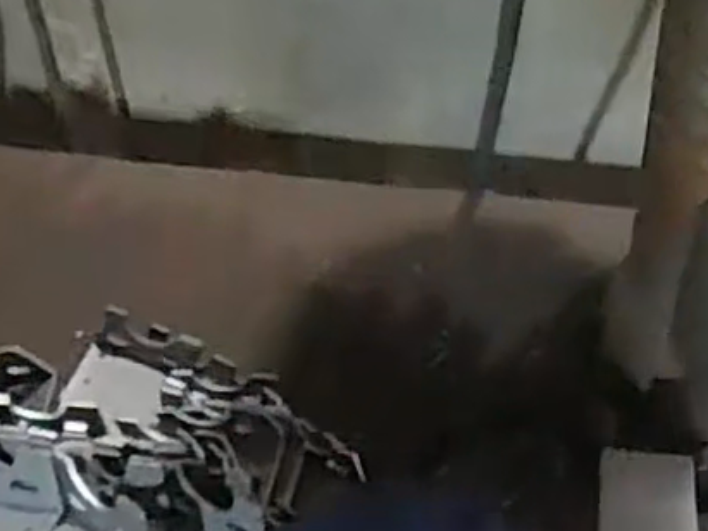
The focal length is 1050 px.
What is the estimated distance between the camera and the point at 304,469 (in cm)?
58.8

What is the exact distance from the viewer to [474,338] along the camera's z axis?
2.505 ft

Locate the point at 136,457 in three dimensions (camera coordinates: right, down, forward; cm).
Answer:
(-9.6, 9.0, 51.3)

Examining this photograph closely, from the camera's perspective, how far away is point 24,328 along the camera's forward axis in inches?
32.04

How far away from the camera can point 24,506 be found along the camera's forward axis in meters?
0.504

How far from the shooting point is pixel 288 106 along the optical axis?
58.45 inches

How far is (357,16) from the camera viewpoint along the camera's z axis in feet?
4.787

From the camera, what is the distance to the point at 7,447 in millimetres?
500

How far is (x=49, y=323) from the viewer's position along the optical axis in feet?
2.683

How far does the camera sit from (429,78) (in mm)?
1444
